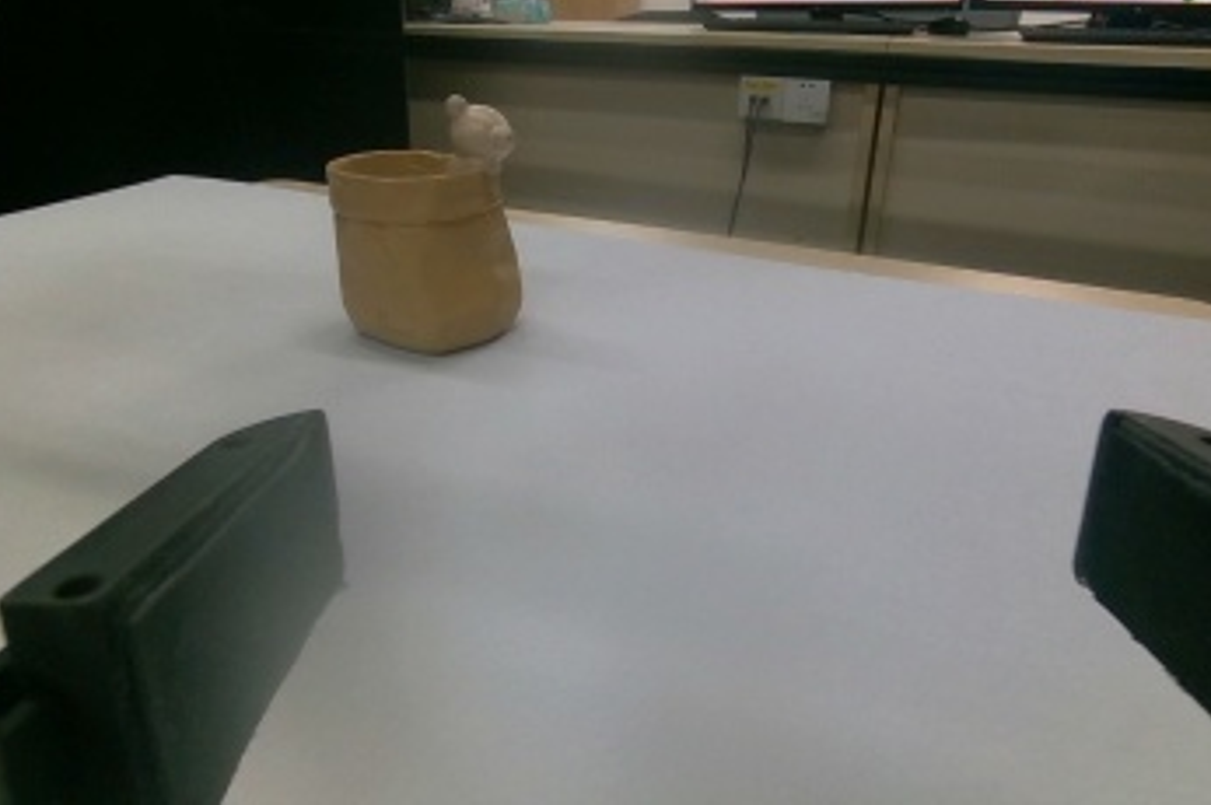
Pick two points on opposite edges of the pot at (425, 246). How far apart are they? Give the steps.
Physical span ≈ 7.5 cm
Opposite edges: (336, 233), (508, 224)
Span in pixels = √((508 − 336)² + (233 − 224)²) = 172 px
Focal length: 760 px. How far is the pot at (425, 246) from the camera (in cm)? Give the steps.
Depth = focal length × physical span / span in pixels = 760 × 7.5 / 172 = 33.1 cm
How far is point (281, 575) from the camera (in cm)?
7.6
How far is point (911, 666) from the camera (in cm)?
18.7
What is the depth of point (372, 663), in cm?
18.8
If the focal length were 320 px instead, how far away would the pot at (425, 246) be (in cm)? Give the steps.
Depth = focal length × physical span / span in pixels = 320 × 7.5 / 172 = 14.0 cm
